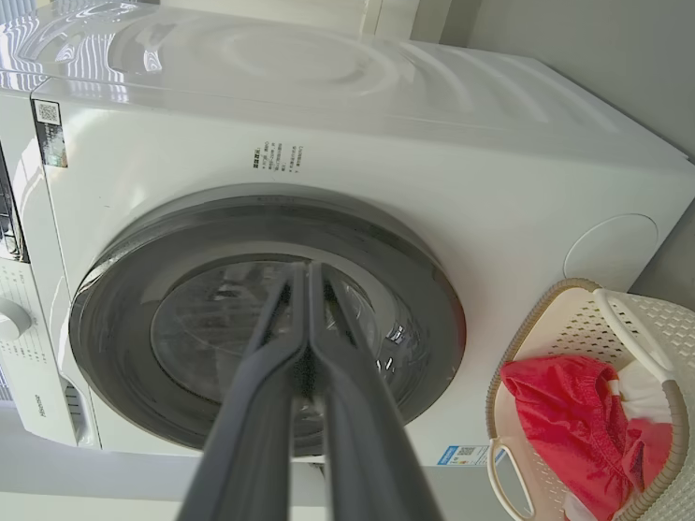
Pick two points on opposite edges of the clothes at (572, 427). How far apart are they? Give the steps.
Real size: about 10.8 cm
Opposite edges: (541, 459), (610, 390)
Size in pixels = sqrt((610 - 541)^2 + (459 - 390)^2) = 98 px
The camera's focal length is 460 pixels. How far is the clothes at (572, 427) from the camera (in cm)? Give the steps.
Distance from the camera = focal length * real size / size in pixels = 460 * 10.8 / 98 = 50.7 cm
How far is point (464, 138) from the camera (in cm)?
43.5
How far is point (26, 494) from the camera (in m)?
1.650
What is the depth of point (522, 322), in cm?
54.8
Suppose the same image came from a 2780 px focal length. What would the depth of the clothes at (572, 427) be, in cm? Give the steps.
Distance from the camera = focal length * real size / size in pixels = 2780 * 10.8 / 98 = 306.4 cm
